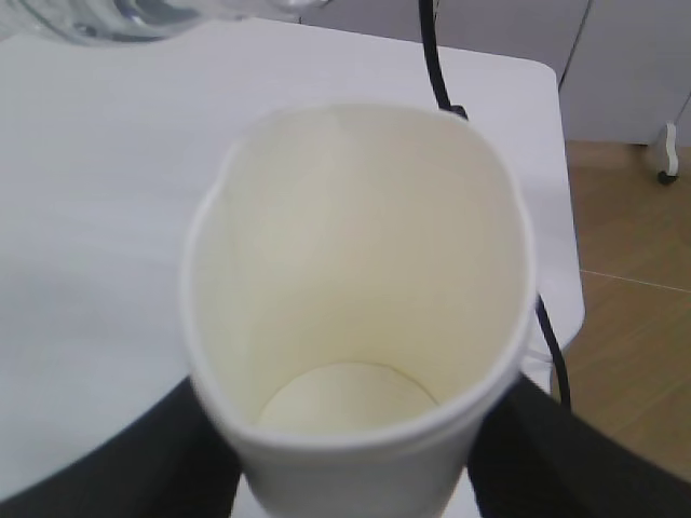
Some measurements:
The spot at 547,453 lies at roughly 75 mm from the camera.
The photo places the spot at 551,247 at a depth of 374 mm.
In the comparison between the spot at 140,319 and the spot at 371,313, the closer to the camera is the spot at 371,313.
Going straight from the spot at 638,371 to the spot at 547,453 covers 1180 mm.
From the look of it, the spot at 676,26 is 1380 mm from the camera.
